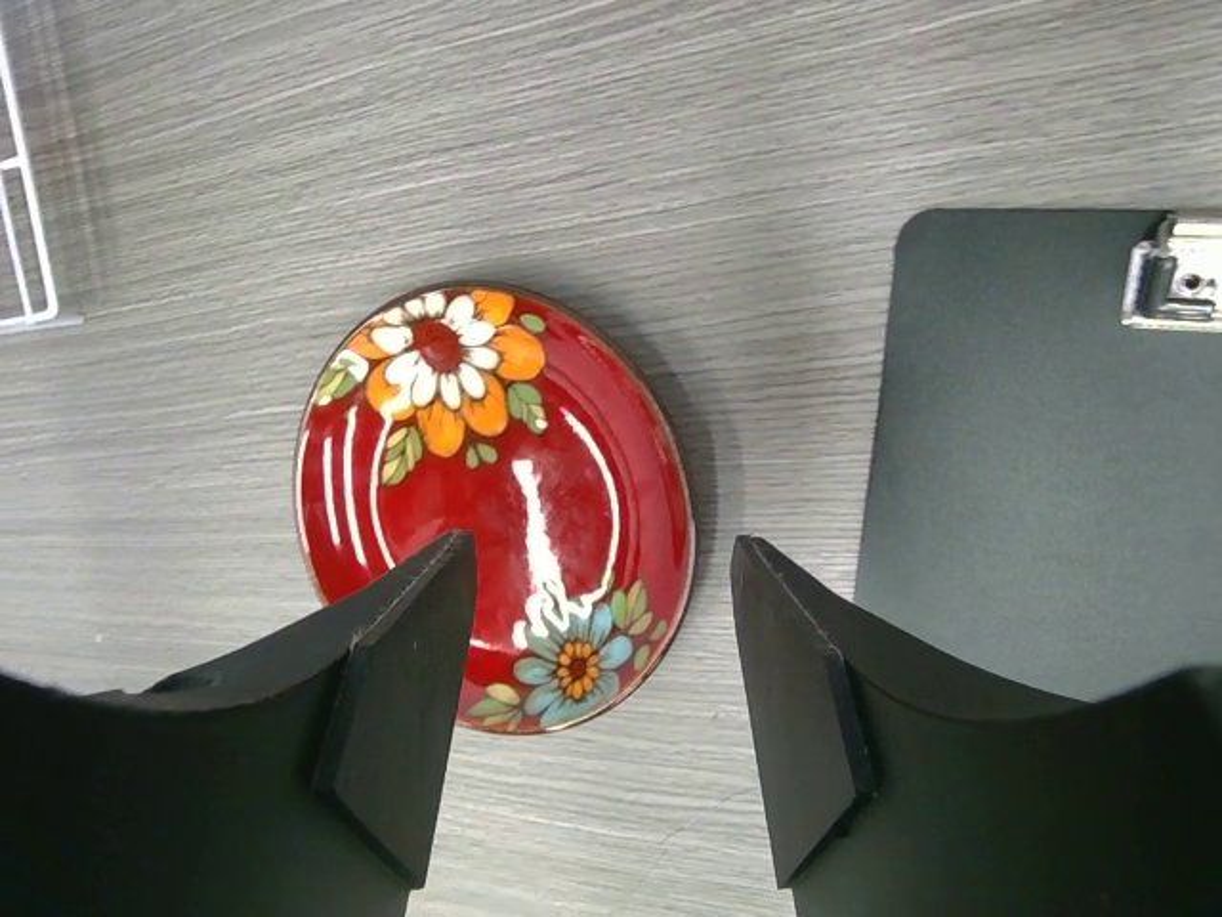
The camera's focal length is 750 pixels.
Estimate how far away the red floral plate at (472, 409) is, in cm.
26.2
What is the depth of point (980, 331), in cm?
21.0
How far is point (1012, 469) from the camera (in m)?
0.212
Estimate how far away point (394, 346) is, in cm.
26.3
